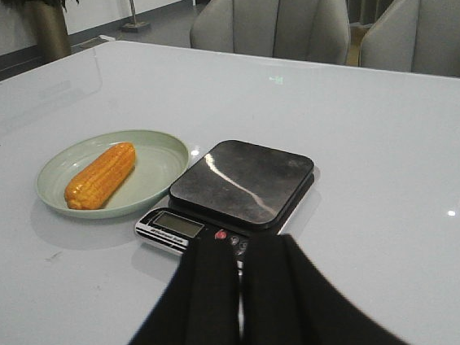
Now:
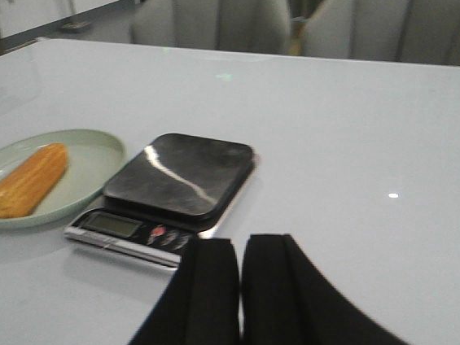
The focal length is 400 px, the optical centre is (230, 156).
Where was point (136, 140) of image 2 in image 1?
[196, 142]
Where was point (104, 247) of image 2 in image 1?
[171, 245]
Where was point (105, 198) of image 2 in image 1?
[170, 198]
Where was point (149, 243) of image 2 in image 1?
hidden
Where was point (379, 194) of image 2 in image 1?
[437, 212]
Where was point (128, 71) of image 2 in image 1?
[188, 75]
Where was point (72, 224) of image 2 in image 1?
[141, 221]
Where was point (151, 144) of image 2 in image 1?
[212, 149]
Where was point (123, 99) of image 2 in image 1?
[184, 103]
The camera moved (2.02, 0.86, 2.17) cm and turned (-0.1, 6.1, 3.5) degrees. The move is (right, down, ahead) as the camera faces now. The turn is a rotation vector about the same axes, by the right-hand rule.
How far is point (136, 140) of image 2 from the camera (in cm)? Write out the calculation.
In image 1: (196, 142)
Lens distortion: small
With the camera's turn undone = (196, 142) rotated by (0.1, -6.1, -3.5) degrees = (152, 145)
Shift in x = 152 − 136 = 16 px
Pixels from centre = 152 − 230 = -78 px
Depth = (focal length × move right − pixels from centre × move ahead) ÷ shift = (400 × 2.02 − (-78) × 2.17) ÷ 16 = (808 − (-169.26)) ÷ 16 = 977.26 ÷ 16 = 61.1 cm
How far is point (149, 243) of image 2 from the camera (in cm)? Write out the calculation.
In image 1: hidden, so can't triangulate
Depth ≈ 37.9 cm
